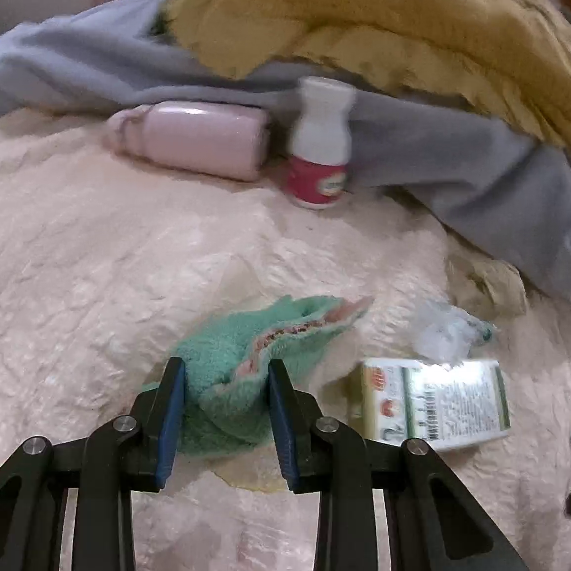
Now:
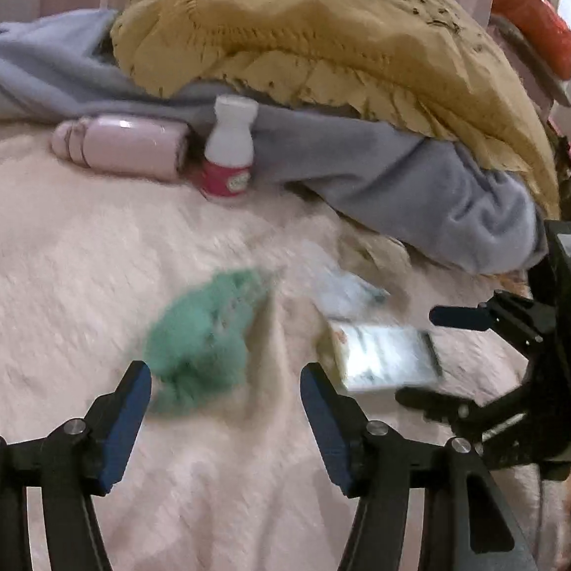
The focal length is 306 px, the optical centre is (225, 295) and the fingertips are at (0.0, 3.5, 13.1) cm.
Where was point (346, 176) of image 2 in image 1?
[457, 183]
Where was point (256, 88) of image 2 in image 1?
[349, 69]
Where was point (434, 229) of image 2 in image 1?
[548, 255]
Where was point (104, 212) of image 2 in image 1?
[166, 221]
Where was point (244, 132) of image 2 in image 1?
[338, 122]
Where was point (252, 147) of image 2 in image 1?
[349, 141]
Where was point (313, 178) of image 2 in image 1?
[420, 183]
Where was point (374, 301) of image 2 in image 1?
[481, 340]
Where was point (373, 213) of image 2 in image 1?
[484, 231]
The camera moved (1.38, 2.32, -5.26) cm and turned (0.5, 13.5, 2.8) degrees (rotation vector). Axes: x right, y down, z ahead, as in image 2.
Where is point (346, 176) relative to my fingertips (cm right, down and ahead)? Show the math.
Match in image 1: (457, 183)
Lens distortion: too large to triangulate
Depth by eye ≈ 27.3 cm
Right of the camera ≈ 12.1 cm
Down from the camera ≈ -11.9 cm
Offset = (right, down, depth) - fingertips = (12.1, -11.9, 27.3) - (0.0, 3.5, 13.1) = (12.1, -15.4, 14.2) cm
If I closed now, would that point be between the fingertips? no
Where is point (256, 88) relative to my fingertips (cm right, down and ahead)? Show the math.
Match in image 1: (349, 69)
Lens distortion: too large to triangulate
Depth by eye ≈ 24.7 cm
Right of the camera ≈ 3.0 cm
Down from the camera ≈ -20.1 cm
Offset = (right, down, depth) - fingertips = (3.0, -20.1, 24.7) - (0.0, 3.5, 13.1) = (3.0, -23.6, 11.6) cm
If I closed now, would that point be between the fingertips? no
